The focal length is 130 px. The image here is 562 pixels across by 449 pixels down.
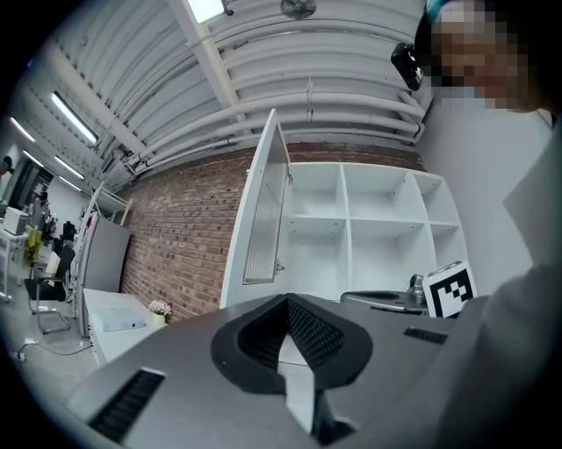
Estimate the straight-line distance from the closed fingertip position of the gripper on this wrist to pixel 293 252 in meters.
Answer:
0.628

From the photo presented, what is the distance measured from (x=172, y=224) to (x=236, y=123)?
1.161 meters

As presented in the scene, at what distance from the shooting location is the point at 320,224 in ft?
1.964

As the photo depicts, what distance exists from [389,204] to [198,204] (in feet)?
5.017

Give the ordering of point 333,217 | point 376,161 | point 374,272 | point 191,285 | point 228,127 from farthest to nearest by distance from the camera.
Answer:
point 228,127, point 376,161, point 191,285, point 374,272, point 333,217

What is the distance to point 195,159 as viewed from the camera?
4.724ft

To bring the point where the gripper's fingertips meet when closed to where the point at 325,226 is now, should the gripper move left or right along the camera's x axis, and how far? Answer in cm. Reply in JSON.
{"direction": "right", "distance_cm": 19.4}

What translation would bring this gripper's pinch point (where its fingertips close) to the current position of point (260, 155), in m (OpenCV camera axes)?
(-0.068, -0.237, 0.213)

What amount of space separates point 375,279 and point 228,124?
1749mm

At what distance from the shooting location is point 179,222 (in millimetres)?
1074

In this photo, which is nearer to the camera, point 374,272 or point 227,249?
point 374,272

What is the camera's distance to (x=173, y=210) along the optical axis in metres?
1.156

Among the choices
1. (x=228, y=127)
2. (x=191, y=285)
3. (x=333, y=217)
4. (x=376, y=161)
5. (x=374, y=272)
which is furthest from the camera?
(x=228, y=127)

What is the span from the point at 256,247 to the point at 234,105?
138.8cm

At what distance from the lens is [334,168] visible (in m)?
0.652

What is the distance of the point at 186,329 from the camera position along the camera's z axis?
51mm

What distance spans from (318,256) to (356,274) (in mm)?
225

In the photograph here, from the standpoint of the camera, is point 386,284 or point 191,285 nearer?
point 386,284

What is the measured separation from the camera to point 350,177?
26.88 inches

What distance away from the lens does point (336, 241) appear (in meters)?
0.682

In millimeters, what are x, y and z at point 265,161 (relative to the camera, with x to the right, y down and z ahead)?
(-50, -182, 357)

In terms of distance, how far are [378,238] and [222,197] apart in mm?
1180

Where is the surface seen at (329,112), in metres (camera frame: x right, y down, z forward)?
(0.377, -0.912, 0.850)

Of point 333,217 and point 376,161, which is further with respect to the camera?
point 376,161

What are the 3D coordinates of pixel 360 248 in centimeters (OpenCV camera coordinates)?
(42.8, 13.1, 66.8)

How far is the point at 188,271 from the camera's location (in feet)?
2.881

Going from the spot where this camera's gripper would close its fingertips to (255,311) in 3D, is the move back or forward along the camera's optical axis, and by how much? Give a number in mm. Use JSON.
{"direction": "back", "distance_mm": 32}
